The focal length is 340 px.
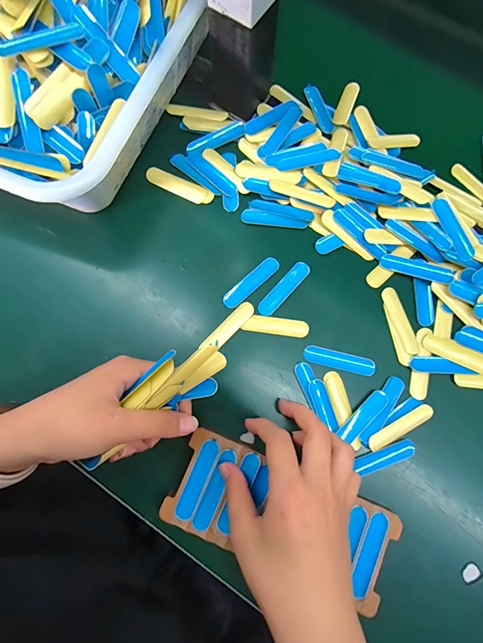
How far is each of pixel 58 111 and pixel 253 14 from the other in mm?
161

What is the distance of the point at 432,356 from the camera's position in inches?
11.92

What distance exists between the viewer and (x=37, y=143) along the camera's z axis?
26.3 cm

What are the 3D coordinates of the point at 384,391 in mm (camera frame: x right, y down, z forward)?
(124, 61, 298)

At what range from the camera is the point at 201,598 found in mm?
328

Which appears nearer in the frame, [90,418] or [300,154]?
[90,418]

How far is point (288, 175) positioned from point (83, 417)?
273mm

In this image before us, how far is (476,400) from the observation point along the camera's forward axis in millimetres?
296

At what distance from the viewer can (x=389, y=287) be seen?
0.317 m

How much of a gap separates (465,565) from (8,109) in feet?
1.638

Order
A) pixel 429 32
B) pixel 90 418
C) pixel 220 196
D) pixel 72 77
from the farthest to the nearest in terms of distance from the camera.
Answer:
pixel 429 32, pixel 220 196, pixel 72 77, pixel 90 418

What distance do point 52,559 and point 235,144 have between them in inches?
14.76

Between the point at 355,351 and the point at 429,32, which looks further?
the point at 429,32

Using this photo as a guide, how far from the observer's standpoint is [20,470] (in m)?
0.241

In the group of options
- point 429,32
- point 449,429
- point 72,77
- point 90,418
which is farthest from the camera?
point 429,32

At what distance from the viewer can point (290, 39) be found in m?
0.709

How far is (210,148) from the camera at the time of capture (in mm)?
340

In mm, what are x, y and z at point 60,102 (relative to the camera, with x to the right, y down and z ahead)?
(-138, -166, 261)

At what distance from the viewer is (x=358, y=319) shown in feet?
1.030

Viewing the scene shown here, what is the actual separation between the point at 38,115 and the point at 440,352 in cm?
37.7

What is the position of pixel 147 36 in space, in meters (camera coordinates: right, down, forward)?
(-0.074, -0.225, 0.271)
